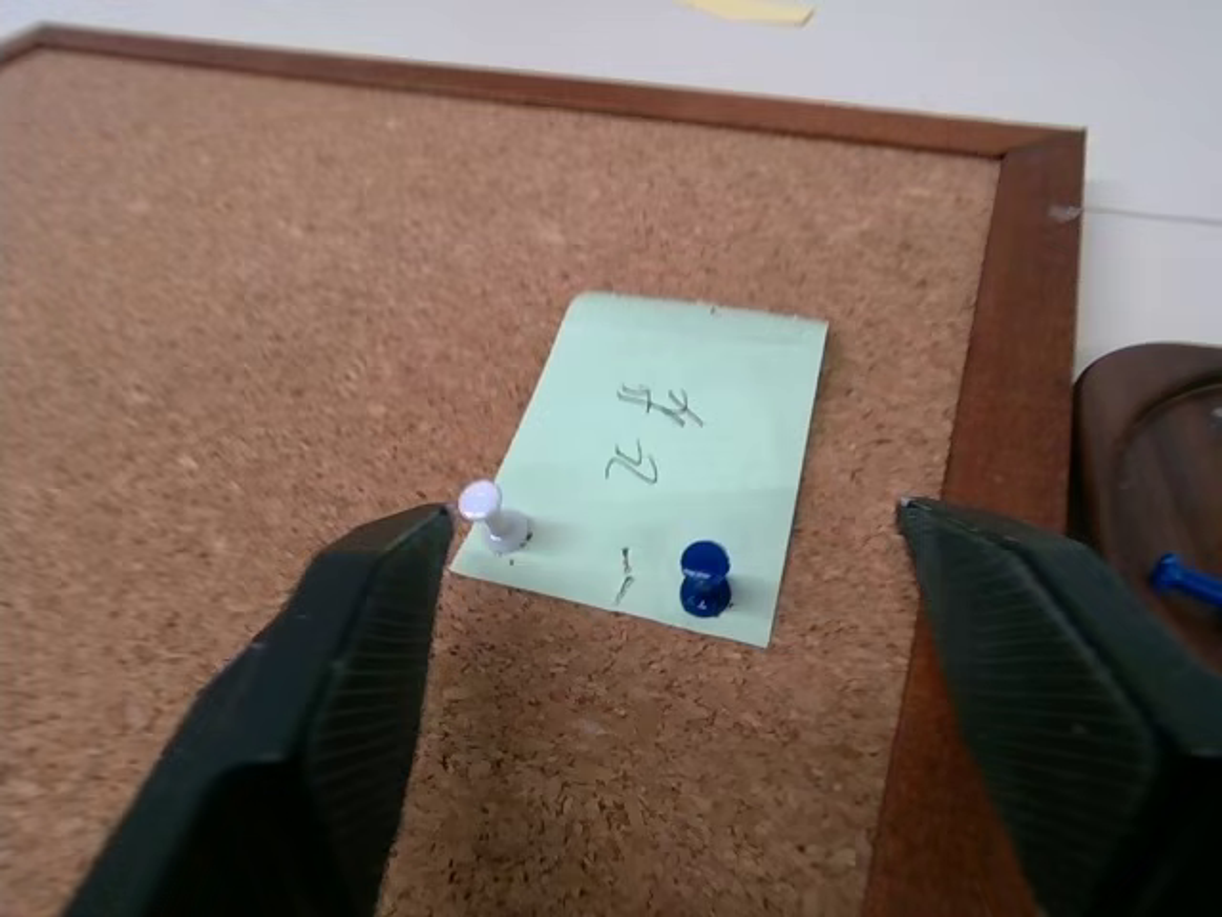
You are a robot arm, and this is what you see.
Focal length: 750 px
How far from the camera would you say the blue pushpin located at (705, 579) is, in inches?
4.1 in
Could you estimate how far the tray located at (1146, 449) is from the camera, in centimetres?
12.6 cm
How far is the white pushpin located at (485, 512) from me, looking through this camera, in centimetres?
11.3 cm
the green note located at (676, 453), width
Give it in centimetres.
5.1 cm
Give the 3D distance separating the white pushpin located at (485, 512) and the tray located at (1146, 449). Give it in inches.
4.4 in
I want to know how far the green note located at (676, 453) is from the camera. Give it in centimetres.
13.1 cm
